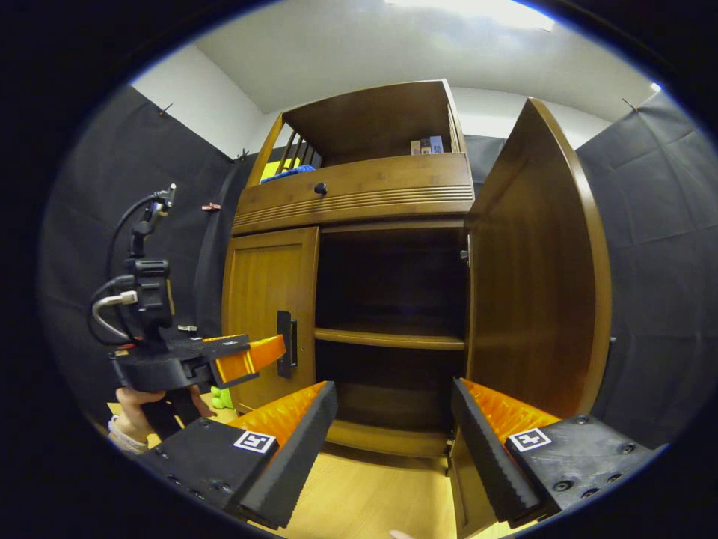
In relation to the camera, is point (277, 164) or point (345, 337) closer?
point (345, 337)

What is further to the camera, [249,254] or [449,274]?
[449,274]

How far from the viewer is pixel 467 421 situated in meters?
0.09

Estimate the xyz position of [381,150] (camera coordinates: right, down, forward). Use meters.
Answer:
(0.077, -0.575, 0.906)

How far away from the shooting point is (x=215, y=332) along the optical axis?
1.00m

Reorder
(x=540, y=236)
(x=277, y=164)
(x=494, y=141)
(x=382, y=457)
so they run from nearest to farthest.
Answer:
(x=540, y=236) < (x=382, y=457) < (x=494, y=141) < (x=277, y=164)

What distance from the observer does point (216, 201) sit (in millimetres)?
1144

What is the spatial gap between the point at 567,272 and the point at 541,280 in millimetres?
32

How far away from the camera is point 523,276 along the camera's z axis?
0.15 meters

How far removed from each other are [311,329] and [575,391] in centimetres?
42.7

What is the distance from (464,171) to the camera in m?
0.37

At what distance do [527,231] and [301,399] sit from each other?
19.1 centimetres

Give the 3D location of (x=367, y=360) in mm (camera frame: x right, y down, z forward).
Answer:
(22, 343, 747)

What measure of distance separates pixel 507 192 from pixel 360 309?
68.2cm

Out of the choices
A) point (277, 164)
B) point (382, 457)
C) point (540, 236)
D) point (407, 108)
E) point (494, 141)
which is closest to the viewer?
point (540, 236)

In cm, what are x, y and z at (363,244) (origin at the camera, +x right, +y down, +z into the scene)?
(1.1, -6.9, 58.0)

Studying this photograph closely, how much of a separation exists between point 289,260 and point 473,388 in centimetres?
42.6

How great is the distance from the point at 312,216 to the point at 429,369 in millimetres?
605

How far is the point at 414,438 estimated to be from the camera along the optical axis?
1.351 feet

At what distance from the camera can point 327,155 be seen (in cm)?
100.7

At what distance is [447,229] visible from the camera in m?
0.40

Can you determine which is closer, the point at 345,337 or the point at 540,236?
the point at 540,236

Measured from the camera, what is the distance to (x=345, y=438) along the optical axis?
1.380 ft
